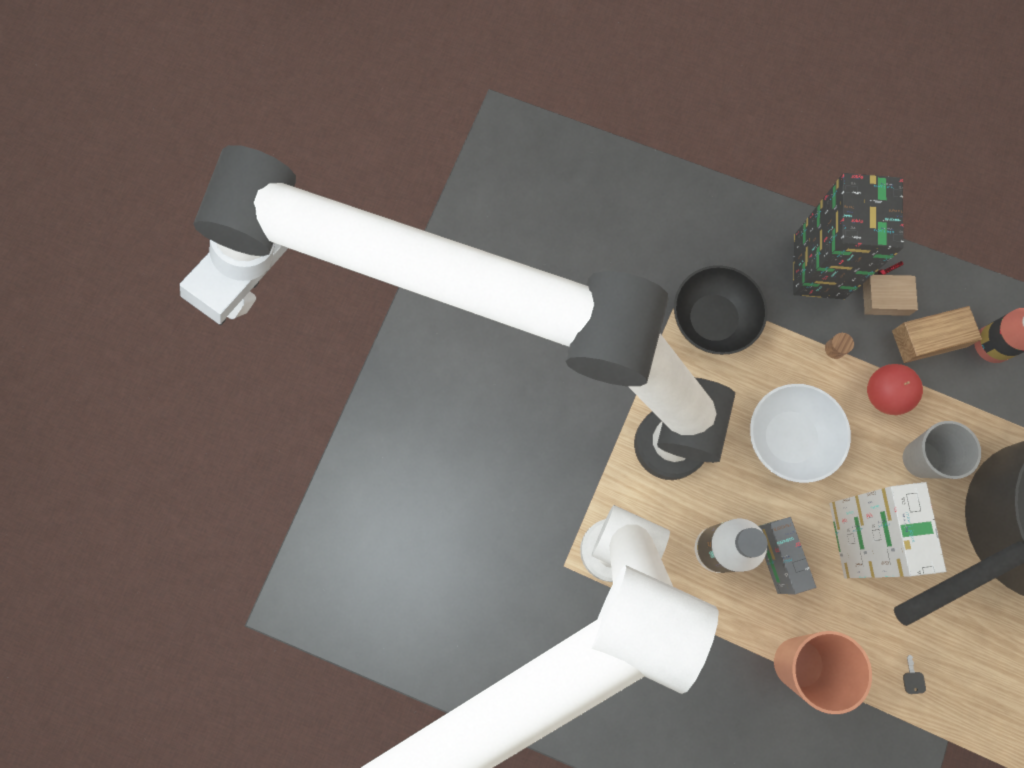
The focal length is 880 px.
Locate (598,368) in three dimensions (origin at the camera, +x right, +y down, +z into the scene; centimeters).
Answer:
(6.8, -1.2, 69.6)

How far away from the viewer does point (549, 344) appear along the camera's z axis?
1116 millimetres

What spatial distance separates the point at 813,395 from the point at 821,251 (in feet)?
0.573

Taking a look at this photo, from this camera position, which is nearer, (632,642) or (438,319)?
(632,642)

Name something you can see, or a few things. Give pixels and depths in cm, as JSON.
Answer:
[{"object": "bottle", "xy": [731, 546], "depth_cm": 92.5}, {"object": "key", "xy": [913, 679], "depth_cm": 101.9}]

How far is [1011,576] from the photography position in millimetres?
1009

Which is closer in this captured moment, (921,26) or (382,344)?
(382,344)

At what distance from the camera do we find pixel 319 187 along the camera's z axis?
2.005 m

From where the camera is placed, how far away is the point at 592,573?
3.356 ft

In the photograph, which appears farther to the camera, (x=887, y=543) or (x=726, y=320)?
(x=726, y=320)

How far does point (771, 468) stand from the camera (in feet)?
3.415

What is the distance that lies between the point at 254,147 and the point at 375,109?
29.2 cm

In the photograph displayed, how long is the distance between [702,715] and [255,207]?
29.11 inches

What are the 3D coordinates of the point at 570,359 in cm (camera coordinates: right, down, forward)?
(4.6, -1.9, 69.4)

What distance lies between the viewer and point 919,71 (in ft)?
6.781

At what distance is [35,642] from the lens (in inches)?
70.13

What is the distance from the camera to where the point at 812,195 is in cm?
199.7

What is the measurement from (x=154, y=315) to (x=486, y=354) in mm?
1123
